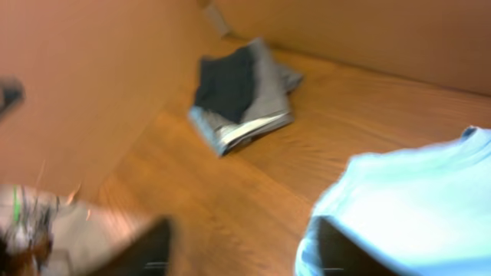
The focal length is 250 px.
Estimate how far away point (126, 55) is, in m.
0.778
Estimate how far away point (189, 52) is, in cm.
93.0
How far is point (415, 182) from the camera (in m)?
0.469
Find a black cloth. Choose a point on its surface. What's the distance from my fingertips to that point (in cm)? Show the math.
Where the fingertips would meet: at (242, 228), depth ≈ 9.5 cm
Black cloth: at (225, 89), depth ≈ 66.3 cm
Forward = object depth - fingertip depth = 66.3 - 9.5 = 56.8 cm
Right of the fingertips ≈ -4.6 cm
Down from the fingertips ≈ -16.2 cm
Total distance = sqrt(forward^2 + right^2 + down^2) = sqrt(56.8^2 + (-4.6)^2 + (-16.2)^2) = 59.2 cm
